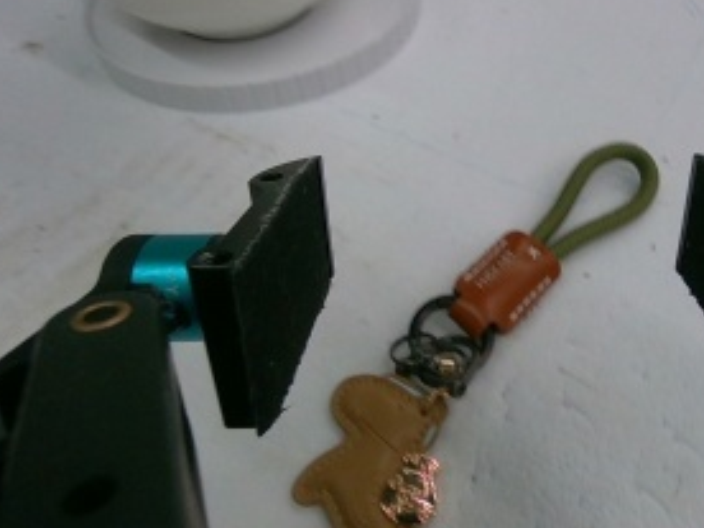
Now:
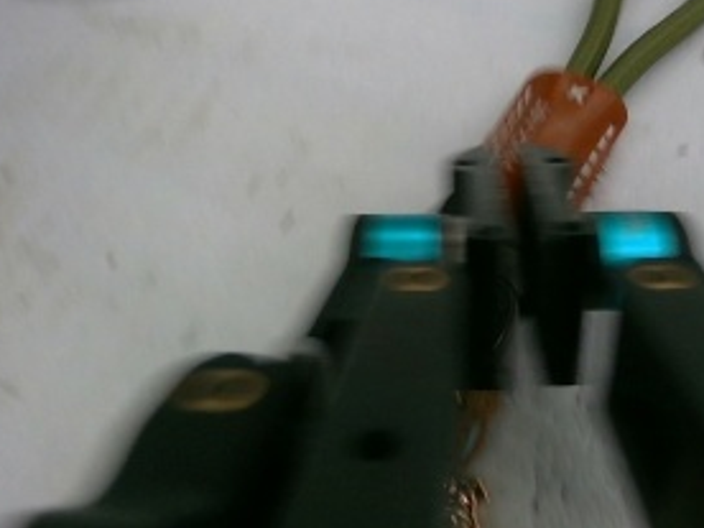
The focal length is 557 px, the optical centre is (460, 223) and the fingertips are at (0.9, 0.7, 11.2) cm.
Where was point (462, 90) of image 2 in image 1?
[456, 220]
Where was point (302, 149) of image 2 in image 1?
[343, 240]
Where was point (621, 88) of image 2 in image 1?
[561, 255]
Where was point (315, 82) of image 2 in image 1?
[355, 197]
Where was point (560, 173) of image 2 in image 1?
[510, 299]
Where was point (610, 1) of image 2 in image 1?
[569, 196]
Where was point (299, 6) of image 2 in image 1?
[348, 144]
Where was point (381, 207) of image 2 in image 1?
[394, 286]
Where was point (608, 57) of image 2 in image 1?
[559, 231]
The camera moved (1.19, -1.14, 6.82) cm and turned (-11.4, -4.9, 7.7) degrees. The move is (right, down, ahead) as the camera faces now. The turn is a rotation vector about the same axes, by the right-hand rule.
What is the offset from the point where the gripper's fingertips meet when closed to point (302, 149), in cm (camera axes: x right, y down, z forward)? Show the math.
In image 1: (343, 240)
Lens distortion: small
With the camera's turn undone = (343, 240) rotated by (11.4, 4.9, -7.7) degrees = (387, 142)
Disparity in x = 387 - 302 = 85 px
Pixels from centre = 387 - 460 = -73 px
Depth = (focal length · move right - pixels from centre · move ahead) / disparity = (557 · 1.19 - (-73) · 6.82) / 85 = (662.83 - (-497.86)) / 85 = 1160.69 / 85 = 13.7 cm
Right of the camera = (x - centre x) · depth / focal length = (302 - 460) · 13.7 / 557 = -3.9 cm
Down from the camera = (y - centre y) · depth / focal length = (149 - 223) · 13.7 / 557 = -1.8 cm
From the fingertips = (right, down, depth) - fingertips = (-3.9, -1.8, 13.7) - (0.9, 0.7, 11.2) = (-4.8, -2.5, 2.5) cm
Between the fingers? no
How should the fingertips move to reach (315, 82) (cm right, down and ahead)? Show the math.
In image 1: (355, 197)
Lens distortion: small
With the camera's turn undone = (355, 197) rotated by (11.4, 4.9, -7.7) degrees = (391, 96)
Disparity in x = 391 - 315 = 76 px
Pixels from centre = 391 - 460 = -69 px
Depth = (focal length · move right - pixels from centre · move ahead) / disparity = (557 · 1.19 - (-69) · 6.82) / 76 = (662.83 - (-470.58)) / 76 = 1133.41 / 76 = 14.9 cm
Right of the camera = (x - centre x) · depth / focal length = (315 - 460) · 14.9 / 557 = -3.9 cm
Down from the camera = (y - centre y) · depth / focal length = (82 - 223) · 14.9 / 557 = -3.8 cm
From the fingertips = (right, down, depth) - fingertips = (-3.9, -3.8, 14.9) - (0.9, 0.7, 11.2) = (-4.8, -4.5, 3.7) cm
Between the fingers? no
